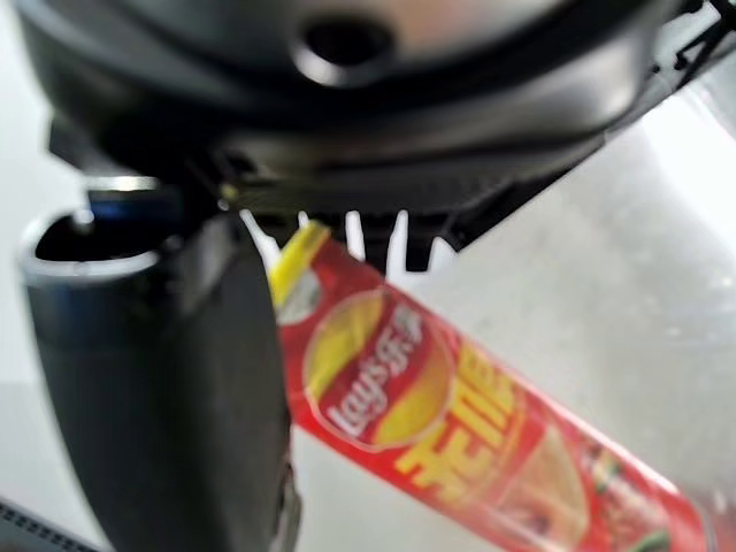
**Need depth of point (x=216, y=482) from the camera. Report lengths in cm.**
Approx. 6.8 centimeters.

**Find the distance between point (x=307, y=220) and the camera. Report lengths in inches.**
Approx. 4.4 inches.

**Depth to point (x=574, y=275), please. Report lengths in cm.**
Approx. 32.1 centimeters.

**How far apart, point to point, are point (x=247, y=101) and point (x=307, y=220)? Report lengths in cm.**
Approx. 6.3 centimeters.

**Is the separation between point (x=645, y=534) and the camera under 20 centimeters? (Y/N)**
Y.

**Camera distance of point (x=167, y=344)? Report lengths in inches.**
Approx. 2.3 inches.

